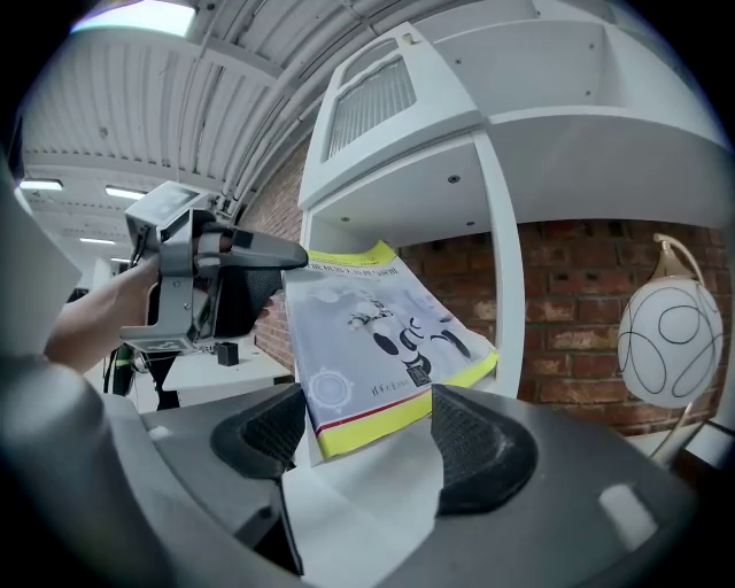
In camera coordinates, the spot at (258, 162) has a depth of 1.37 m.
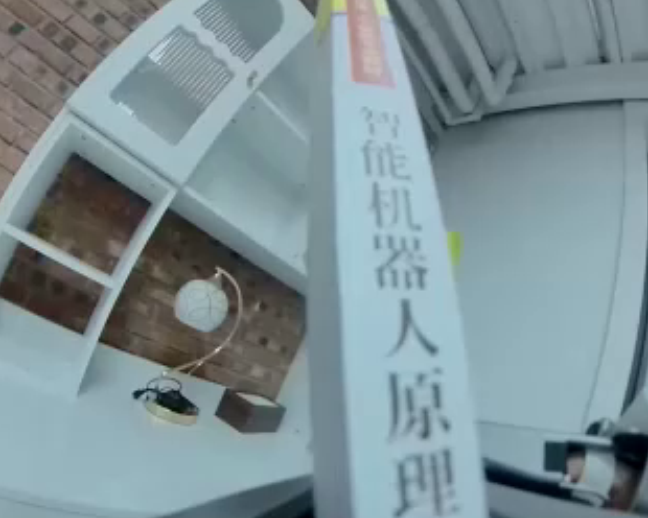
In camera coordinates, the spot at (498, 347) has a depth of 1.02 m.
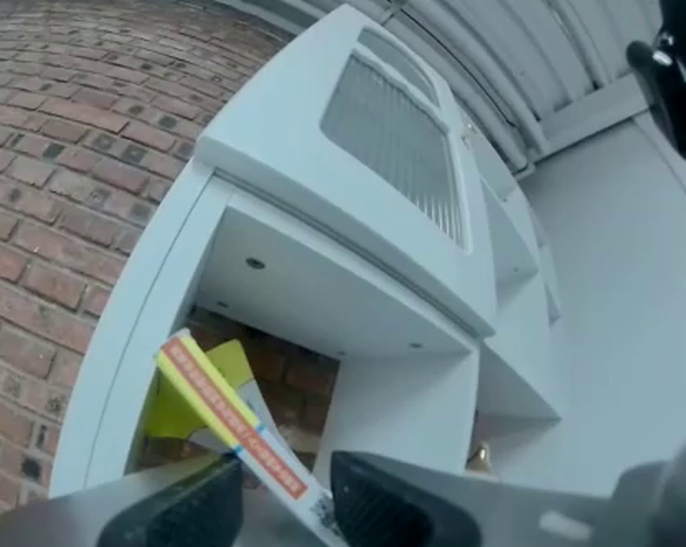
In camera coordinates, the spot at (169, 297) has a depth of 0.09 m.
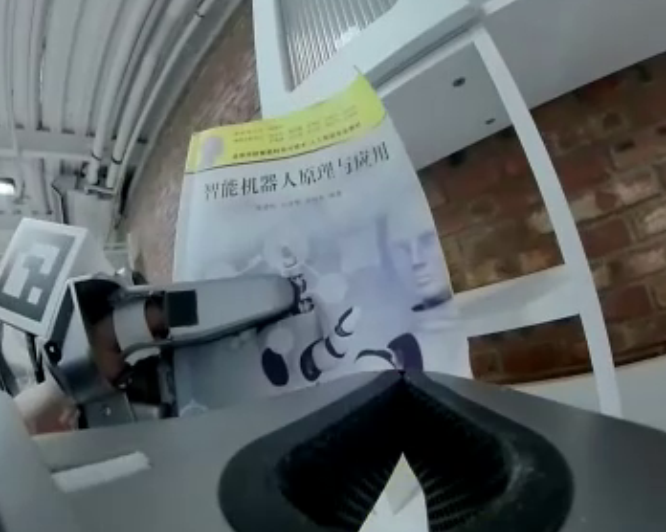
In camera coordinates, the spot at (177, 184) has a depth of 1.64 m.
